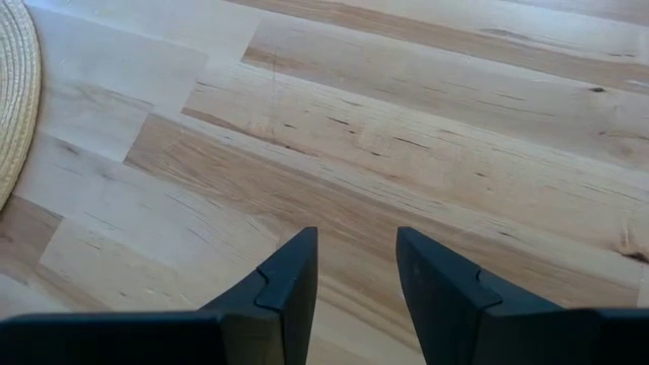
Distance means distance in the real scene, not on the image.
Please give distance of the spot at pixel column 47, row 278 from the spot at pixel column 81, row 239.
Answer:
Approximately 29mm
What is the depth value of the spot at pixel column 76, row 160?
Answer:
Approximately 217mm
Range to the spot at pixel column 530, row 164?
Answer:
Approximately 176mm
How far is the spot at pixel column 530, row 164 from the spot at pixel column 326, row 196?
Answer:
Approximately 113mm
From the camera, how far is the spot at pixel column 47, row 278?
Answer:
Approximately 196mm
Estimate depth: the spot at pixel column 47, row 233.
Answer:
Approximately 205mm
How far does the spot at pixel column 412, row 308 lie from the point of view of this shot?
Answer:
Approximately 90mm
